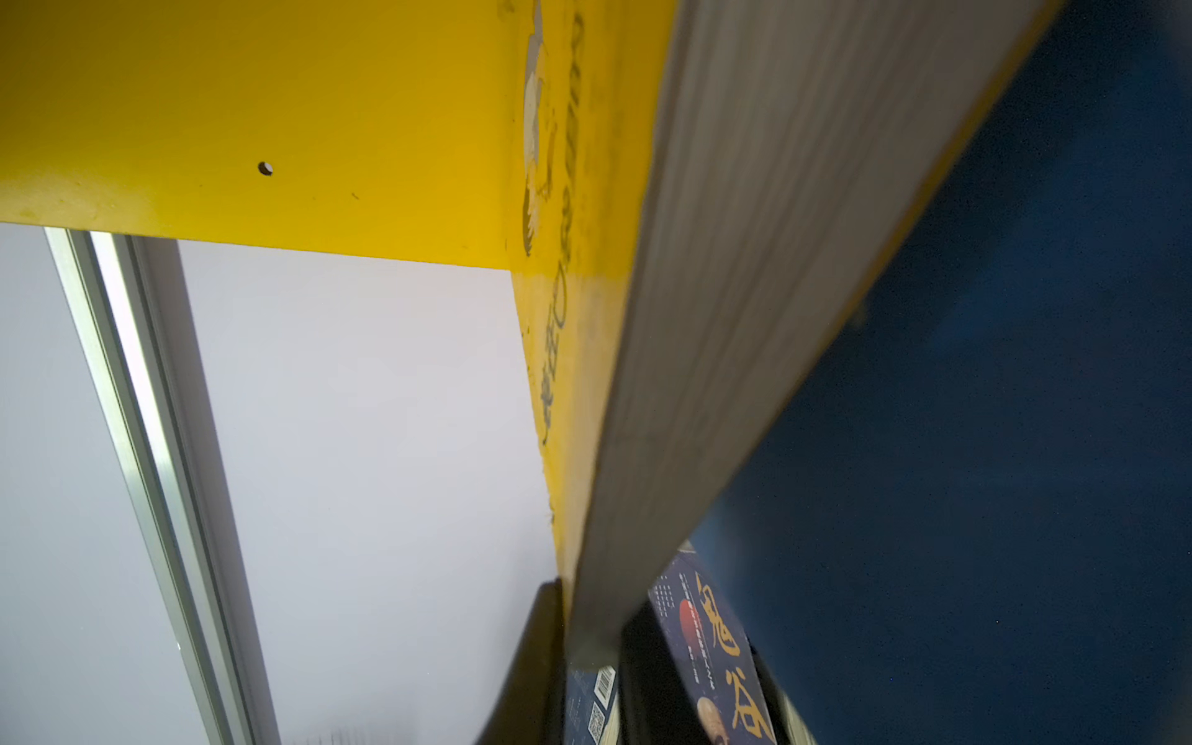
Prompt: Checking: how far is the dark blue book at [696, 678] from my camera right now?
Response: Around 0.300 metres.

